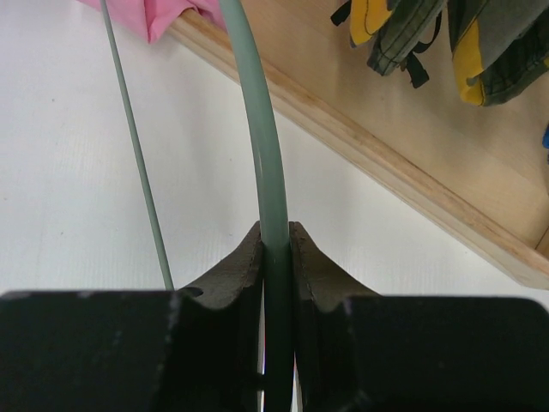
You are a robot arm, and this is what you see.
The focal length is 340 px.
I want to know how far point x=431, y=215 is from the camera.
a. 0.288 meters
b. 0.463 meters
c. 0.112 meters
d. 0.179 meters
a. 0.288 meters
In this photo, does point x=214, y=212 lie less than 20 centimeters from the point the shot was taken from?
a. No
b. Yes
a. No
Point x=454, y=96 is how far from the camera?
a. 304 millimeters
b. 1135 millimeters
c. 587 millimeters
a. 304 millimeters
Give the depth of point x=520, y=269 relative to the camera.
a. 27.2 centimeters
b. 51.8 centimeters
a. 27.2 centimeters
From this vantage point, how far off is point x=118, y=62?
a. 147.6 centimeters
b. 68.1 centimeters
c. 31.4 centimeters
c. 31.4 centimeters
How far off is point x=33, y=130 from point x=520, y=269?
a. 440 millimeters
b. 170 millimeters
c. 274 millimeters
a. 440 millimeters
